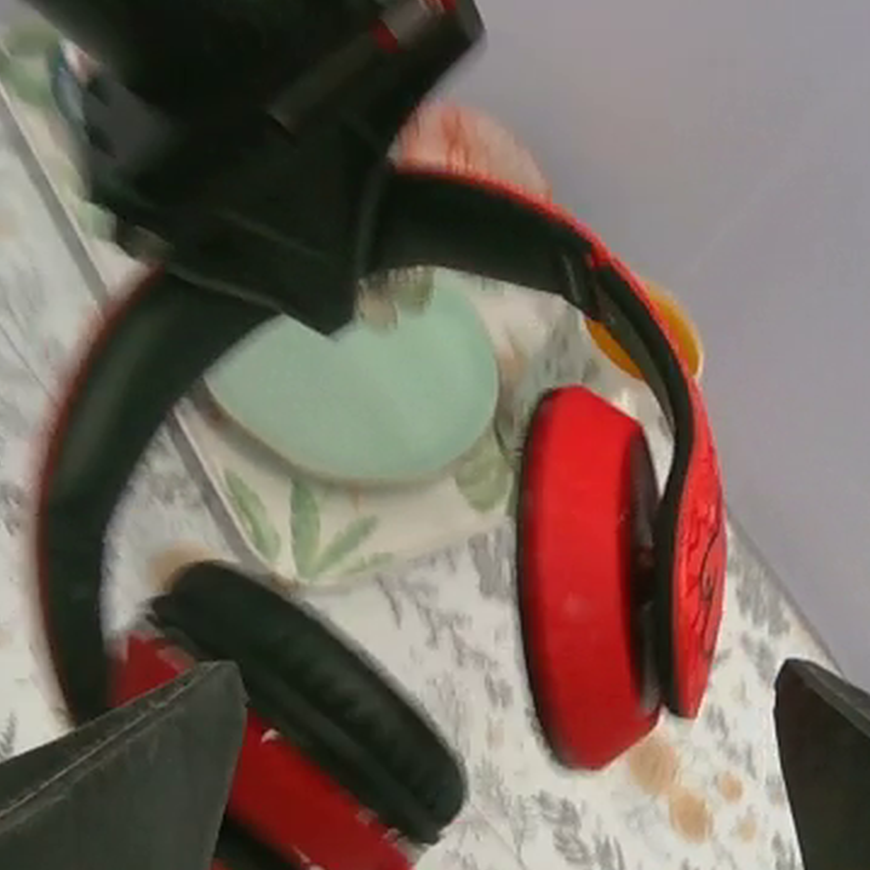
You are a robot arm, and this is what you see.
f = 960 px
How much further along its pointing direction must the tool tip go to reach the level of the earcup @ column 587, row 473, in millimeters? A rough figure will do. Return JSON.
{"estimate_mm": 54}

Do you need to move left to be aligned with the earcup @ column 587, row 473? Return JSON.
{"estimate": false}

